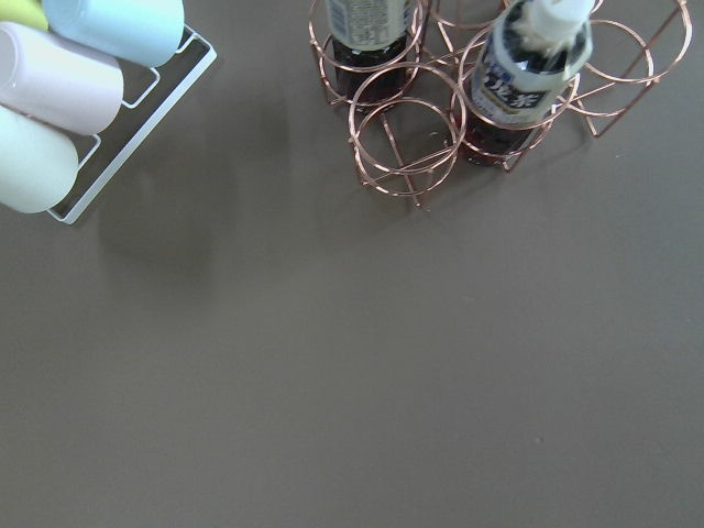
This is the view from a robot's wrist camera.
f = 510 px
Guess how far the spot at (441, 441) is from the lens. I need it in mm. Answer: Approximately 452mm.
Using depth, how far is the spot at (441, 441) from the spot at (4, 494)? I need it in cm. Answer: Approximately 40.9cm.
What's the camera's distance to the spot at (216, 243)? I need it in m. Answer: The depth is 0.496m.
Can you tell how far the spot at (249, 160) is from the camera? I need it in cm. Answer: 50.6cm, roughly.
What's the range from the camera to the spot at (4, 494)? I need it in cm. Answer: About 47.5cm.
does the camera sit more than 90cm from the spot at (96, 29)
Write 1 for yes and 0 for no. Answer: 0
